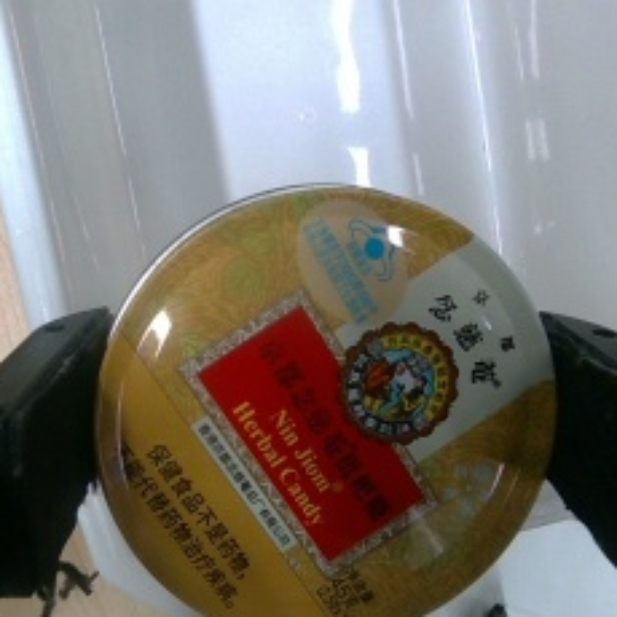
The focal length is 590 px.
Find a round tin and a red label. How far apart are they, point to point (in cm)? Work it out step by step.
Round tin: at (328, 395), depth ≈ 8.2 cm
Red label: at (344, 484), depth ≈ 8.3 cm
Gap across the image ≈ 1.3 cm
Depth gap = 8.3 - 8.2 = 0.1 cm
Total distance = √(gap across the image² + depth gap²) = √(1.3² + 0.1²) = 1.3 cm
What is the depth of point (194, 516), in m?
0.083
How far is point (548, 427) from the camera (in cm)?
8.6
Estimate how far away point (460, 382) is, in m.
0.083
